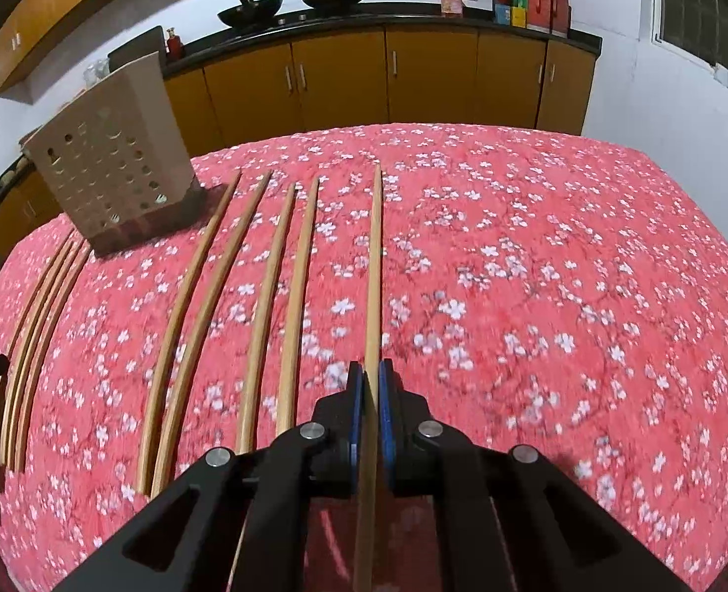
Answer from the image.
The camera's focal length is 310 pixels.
1. How distant is the surface at [541, 98] from the surface at [414, 80]?
a: 0.21 meters b: 0.68 meters c: 0.46 meters d: 0.31 meters
b: 0.68 meters
2. How distant is the surface at [511, 302] from the surface at [443, 46]?
a: 0.64 meters b: 1.33 meters
b: 1.33 meters
3. How distant is the surface at [260, 412] from the surface at [344, 156]?
a: 0.32 meters b: 0.23 meters c: 0.16 meters
b: 0.23 meters
4. Going by depth from the camera, is the surface at [344, 156] the nearer one relative to the surface at [240, 394]?
a: Yes b: No
b: No
5. What's the depth of the surface at [511, 302] in this frame?
a: 0.15 meters b: 0.08 meters
a: 0.15 meters
